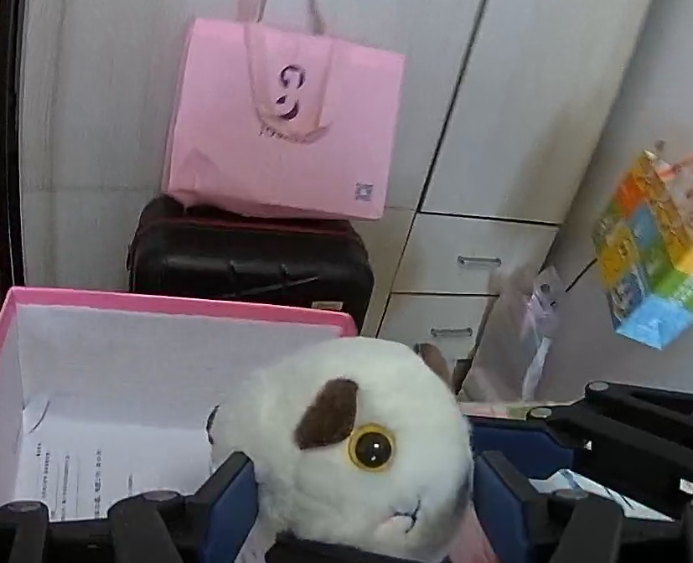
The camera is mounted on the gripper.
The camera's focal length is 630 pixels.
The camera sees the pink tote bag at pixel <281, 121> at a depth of 85.2 centimeters.
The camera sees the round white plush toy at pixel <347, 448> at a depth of 13.3 centimeters.
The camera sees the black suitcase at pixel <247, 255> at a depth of 86.6 centimeters.
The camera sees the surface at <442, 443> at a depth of 13.7 centimeters.
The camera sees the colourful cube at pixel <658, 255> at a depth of 85.0 centimeters.
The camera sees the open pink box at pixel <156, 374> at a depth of 37.3 centimeters.
